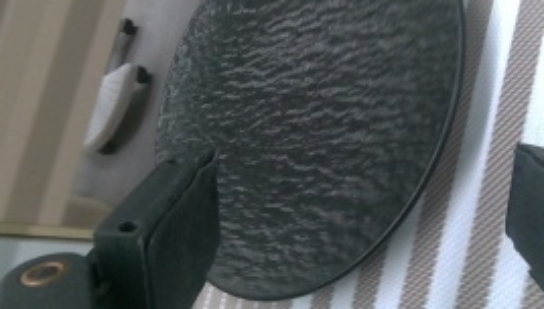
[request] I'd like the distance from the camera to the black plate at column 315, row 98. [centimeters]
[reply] Roughly 22 centimeters.
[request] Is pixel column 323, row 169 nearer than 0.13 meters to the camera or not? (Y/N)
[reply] N.
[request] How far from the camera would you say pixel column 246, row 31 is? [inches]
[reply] The depth is 11 inches.
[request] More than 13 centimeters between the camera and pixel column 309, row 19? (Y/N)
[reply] Y.
